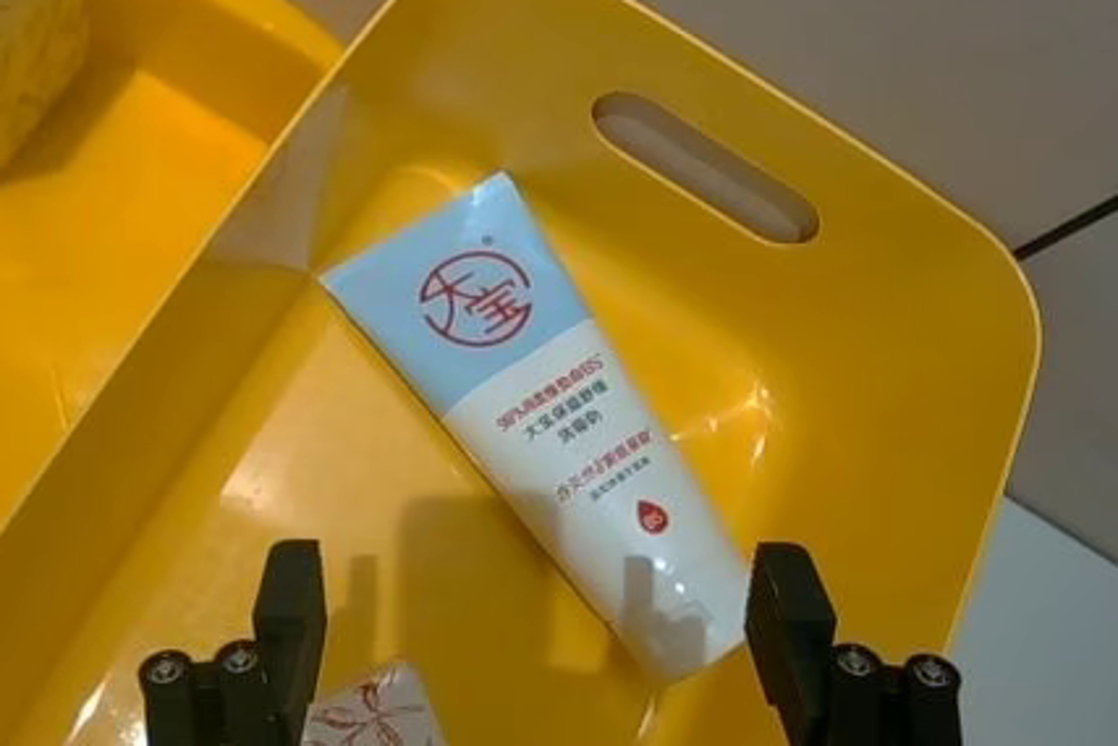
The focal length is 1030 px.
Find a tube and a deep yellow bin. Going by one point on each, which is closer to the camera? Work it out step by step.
Tube: pixel (543, 422), depth ≈ 34.4 cm
Deep yellow bin: pixel (943, 255), depth ≈ 30.1 cm
Depths: 30.1 < 34.4
Answer: deep yellow bin
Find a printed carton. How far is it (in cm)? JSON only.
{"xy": [360, 744], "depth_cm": 32.6}
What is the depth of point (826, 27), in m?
0.256
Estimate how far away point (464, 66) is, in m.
0.324
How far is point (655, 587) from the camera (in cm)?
34.0
